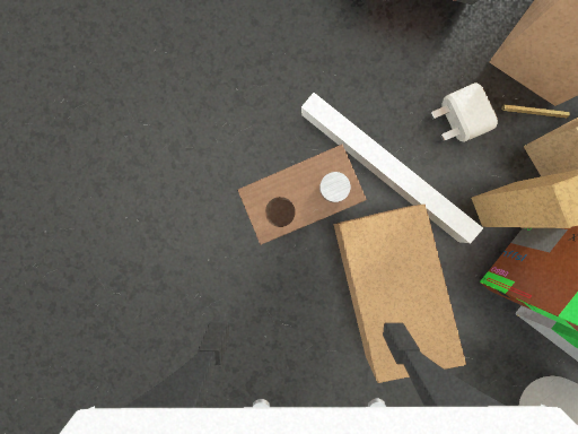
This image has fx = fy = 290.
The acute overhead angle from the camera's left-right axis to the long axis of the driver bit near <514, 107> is 8 degrees.
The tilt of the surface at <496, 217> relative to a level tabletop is 90 degrees.
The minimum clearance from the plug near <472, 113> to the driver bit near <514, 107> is 18 millimeters.
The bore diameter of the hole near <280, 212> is 21 millimeters.
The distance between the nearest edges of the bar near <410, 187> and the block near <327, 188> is 20 millimeters.
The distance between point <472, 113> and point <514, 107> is 48 millimeters.
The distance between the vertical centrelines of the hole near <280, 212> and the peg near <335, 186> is 40 millimeters.
